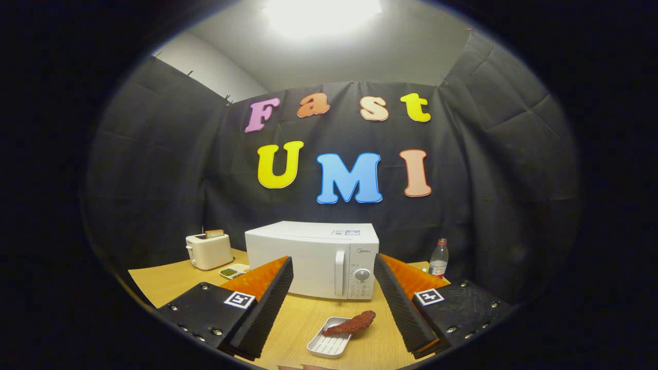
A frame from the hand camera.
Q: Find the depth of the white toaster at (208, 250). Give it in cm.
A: 51.7 centimetres.
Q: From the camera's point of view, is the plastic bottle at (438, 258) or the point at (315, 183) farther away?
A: The point at (315, 183).
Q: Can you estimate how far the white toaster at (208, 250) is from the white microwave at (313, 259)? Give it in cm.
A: 49.3 centimetres.
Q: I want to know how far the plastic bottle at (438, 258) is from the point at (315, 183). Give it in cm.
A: 69.3 centimetres.
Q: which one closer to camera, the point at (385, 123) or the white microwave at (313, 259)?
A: The white microwave at (313, 259).
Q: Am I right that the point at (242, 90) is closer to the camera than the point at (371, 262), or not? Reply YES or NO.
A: NO.
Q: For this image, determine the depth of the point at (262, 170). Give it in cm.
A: 93.3 centimetres.
